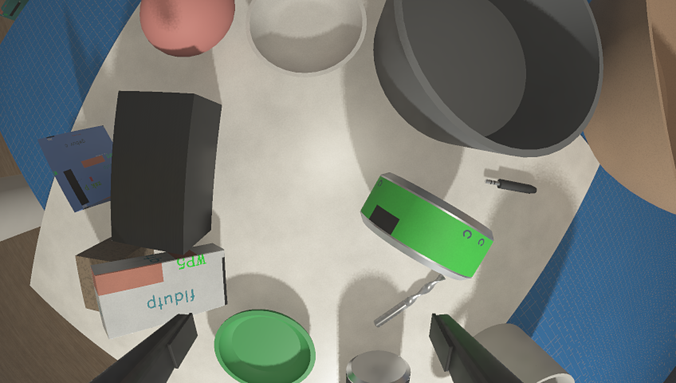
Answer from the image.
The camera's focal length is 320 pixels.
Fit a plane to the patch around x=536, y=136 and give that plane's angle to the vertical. 3 deg
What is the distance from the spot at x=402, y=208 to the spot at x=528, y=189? 15 cm
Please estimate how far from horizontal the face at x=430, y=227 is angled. 23 deg
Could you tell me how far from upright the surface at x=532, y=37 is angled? 4 deg
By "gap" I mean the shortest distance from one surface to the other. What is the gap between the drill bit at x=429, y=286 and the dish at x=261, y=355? 5 cm
